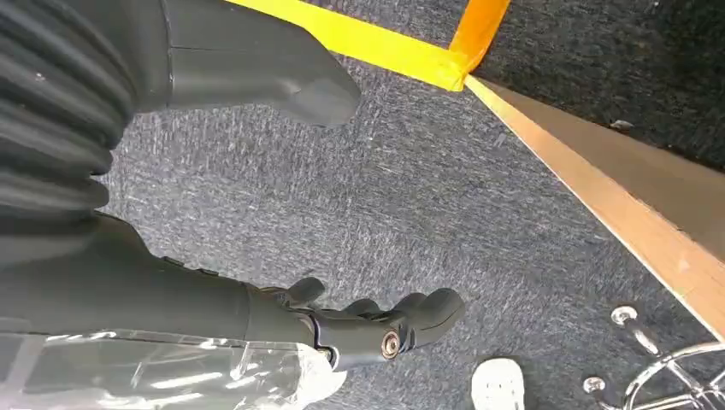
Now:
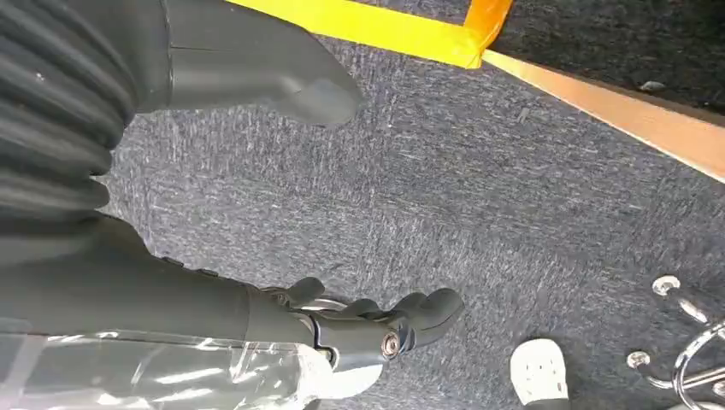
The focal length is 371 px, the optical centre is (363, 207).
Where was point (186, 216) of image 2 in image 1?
[162, 209]
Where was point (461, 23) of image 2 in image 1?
[446, 46]
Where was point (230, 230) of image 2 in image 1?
[205, 227]
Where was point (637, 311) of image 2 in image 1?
[595, 338]
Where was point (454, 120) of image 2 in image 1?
[433, 138]
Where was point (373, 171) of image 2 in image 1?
[351, 181]
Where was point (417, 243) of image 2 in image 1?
[390, 255]
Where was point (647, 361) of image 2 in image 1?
[602, 387]
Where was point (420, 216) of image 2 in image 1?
[394, 229]
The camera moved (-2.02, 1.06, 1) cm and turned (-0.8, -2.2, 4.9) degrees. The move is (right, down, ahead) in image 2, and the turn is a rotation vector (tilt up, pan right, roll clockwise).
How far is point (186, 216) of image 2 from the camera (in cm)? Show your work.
In image 1: (162, 209)
Lens distortion: small
Corrected for the turn = (162, 209) rotated by (0.8, 2.2, -4.9) degrees = (181, 220)
Parallax in x = 181 - 186 = -5 px, too small to triangulate
Depth ≈ 88.0 cm
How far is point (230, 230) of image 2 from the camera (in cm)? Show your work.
In image 1: (205, 227)
Lens distortion: small
Corrected for the turn = (205, 227) rotated by (0.8, 2.2, -4.9) degrees = (224, 234)
Parallax in x = 224 - 230 = -6 px, too small to triangulate
Depth ≈ 88.2 cm
